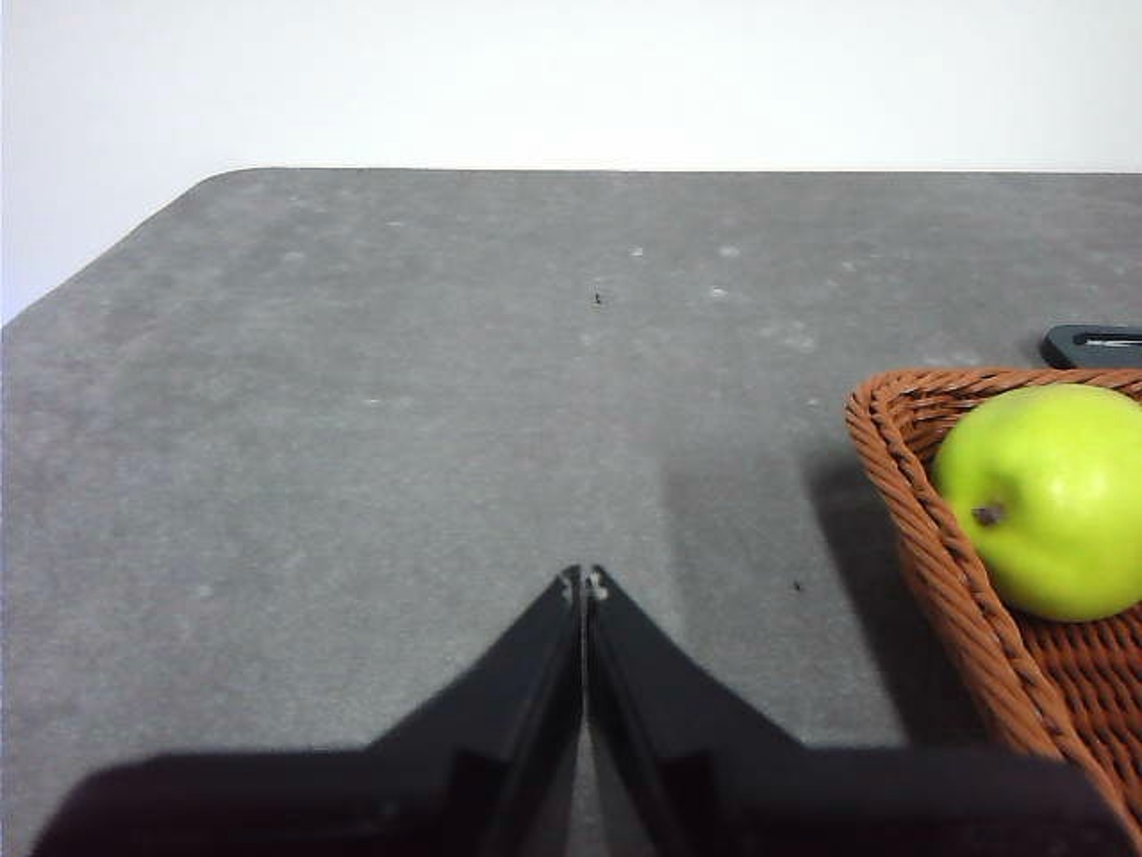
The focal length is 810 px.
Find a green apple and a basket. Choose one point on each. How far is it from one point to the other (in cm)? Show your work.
Green apple: pixel (1037, 472), depth ≈ 23.0 cm
Basket: pixel (1041, 686), depth ≈ 18.5 cm
Difference across the image ≈ 5.2 cm
Depth difference = 23.0 - 18.5 = 4.5 cm
Distance = √(difference across the image² + depth difference²) = √(5.2² + 4.5²) = 6.9 cm
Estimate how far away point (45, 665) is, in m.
0.26
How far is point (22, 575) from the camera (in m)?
0.29
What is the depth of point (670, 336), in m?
0.46
